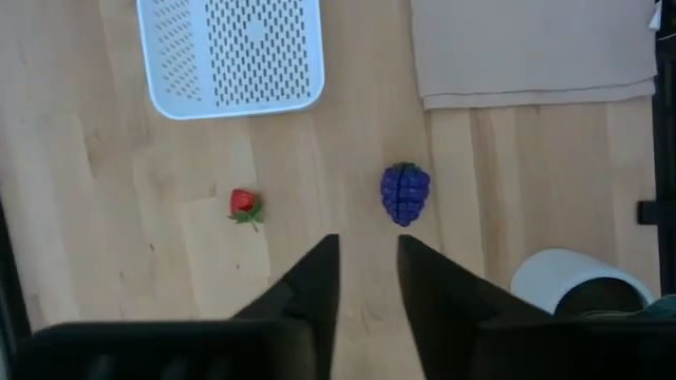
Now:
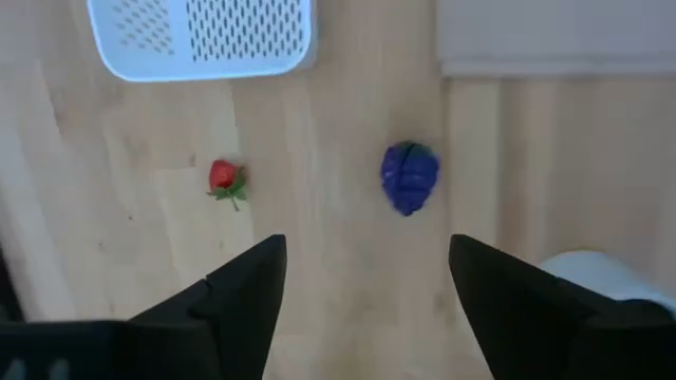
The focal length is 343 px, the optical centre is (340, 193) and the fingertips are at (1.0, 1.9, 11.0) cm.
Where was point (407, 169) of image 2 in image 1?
[403, 184]
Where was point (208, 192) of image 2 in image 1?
[229, 216]
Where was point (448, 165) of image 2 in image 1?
[436, 181]
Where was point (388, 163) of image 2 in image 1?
[386, 181]
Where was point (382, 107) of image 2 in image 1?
[378, 136]
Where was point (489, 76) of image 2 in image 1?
[461, 108]
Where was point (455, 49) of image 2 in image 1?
[433, 87]
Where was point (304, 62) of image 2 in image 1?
[315, 101]
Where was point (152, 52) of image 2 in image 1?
[186, 98]
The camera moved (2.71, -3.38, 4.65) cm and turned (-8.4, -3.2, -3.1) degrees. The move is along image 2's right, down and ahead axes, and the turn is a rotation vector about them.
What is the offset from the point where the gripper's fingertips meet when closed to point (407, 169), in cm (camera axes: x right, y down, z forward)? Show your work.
Same point in image 1: (403, 184)
Lens distortion: small
With the camera's turn undone = (403, 184) rotated by (8.4, 3.2, 3.1) degrees = (426, 137)
Disparity in y = 137 - 169 = -32 px
Pixels from centre = 137 - 193 = -56 px
Depth = (focal length * move down - pixels from centre * move ahead) / disparity = (343 * (-3.38) - (-56) * 4.65) / (-32) = (-1159.34 - (-260.4)) / (-32) = -898.94 / (-32) = 28.1 cm
Right of the camera = (x - centre x) * depth / focal length = (407 - 340) * 28.1 / 343 = 5.5 cm
Down from the camera = (y - centre y) * depth / focal length = (169 - 193) * 28.1 / 343 = -2.0 cm
Offset = (right, down, depth) - fingertips = (5.5, -2.0, 28.1) - (1.0, 1.9, 11.0) = (4.5, -3.9, 17.1) cm
Would closing now pinch that exact spot? no
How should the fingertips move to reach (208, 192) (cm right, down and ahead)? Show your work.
Same point in image 1: (229, 216)
Lens distortion: small
With the camera's turn undone = (229, 216) rotated by (8.4, 3.2, 3.1) degrees = (250, 160)
Disparity in x = 250 - 208 = 42 px
Pixels from centre = 250 - 340 = -90 px
Depth = (focal length * move right - pixels from centre * move ahead) / disparity = (343 * 2.71 - (-90) * 4.65) / 42 = (929.53 - (-418.5)) / 42 = 1348.03 / 42 = 32.1 cm
Right of the camera = (x - centre x) * depth / focal length = (208 - 340) * 32.1 / 343 = -12.4 cm
Down from the camera = (y - centre y) * depth / focal length = (192 - 193) * 32.1 / 343 = -0.1 cm
Offset = (right, down, depth) - fingertips = (-12.4, -0.1, 32.1) - (1.0, 1.9, 11.0) = (-13.4, -2.0, 21.1) cm
Would closing now pinch that exact spot? no
